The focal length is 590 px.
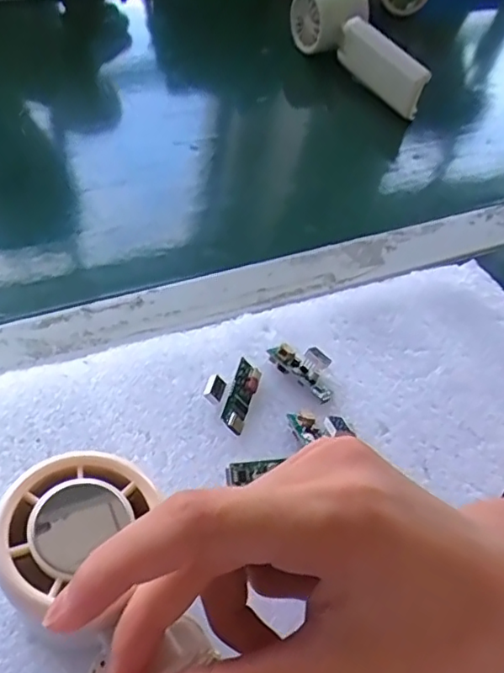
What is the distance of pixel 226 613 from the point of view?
185 mm

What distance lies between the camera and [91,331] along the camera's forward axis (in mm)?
345

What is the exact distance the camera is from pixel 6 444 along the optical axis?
253 mm

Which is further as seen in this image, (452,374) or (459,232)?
(459,232)

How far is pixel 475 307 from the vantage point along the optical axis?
1.190ft

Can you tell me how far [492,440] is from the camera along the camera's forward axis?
29.7 cm

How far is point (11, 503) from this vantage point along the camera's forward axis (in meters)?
0.185

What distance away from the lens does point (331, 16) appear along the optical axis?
57.9 cm

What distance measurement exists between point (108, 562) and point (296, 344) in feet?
0.618

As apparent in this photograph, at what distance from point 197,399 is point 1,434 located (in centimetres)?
8.9

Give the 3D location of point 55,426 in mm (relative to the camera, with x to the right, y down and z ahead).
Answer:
(-89, 41, 264)

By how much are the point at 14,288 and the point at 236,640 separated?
0.260m

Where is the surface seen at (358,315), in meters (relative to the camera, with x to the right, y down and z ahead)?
(0.060, -0.012, 0.339)

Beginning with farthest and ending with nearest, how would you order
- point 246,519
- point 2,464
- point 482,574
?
point 2,464 → point 482,574 → point 246,519

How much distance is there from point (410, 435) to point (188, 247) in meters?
0.198

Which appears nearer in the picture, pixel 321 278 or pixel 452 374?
pixel 452 374

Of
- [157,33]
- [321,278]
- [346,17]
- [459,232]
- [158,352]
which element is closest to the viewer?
[158,352]

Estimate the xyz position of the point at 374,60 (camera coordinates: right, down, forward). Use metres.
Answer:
(0.109, -0.246, 0.557)

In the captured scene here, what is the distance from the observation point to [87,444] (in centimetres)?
26.3

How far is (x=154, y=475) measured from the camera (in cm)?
25.6

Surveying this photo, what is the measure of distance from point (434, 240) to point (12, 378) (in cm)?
31.3

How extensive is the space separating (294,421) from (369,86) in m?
0.413

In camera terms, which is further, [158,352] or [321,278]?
[321,278]
